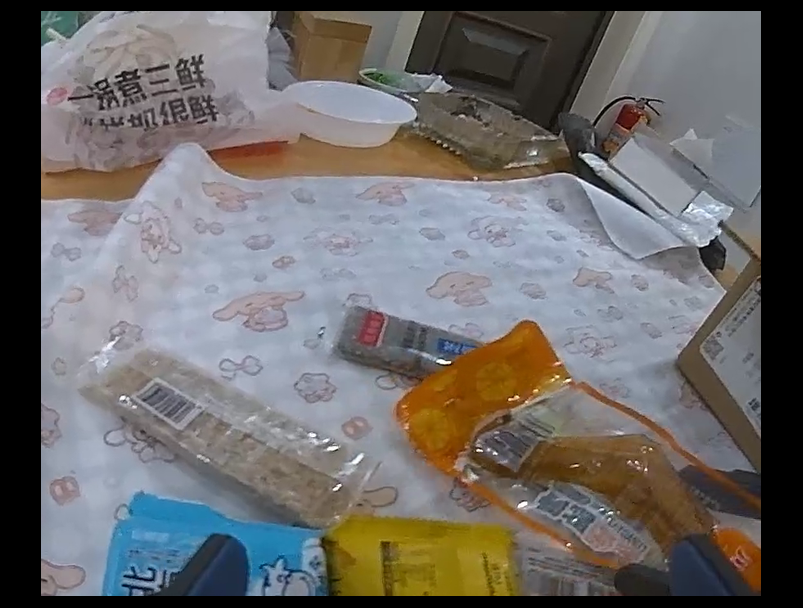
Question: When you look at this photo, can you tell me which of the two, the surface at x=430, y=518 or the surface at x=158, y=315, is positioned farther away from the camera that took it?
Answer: The surface at x=158, y=315.

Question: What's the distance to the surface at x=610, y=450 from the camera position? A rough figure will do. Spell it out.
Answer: Seven inches.

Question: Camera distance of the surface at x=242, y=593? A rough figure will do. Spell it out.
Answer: Four inches.

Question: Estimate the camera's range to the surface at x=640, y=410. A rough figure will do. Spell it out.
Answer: Eleven inches.

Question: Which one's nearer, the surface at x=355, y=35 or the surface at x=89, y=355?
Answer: The surface at x=89, y=355.

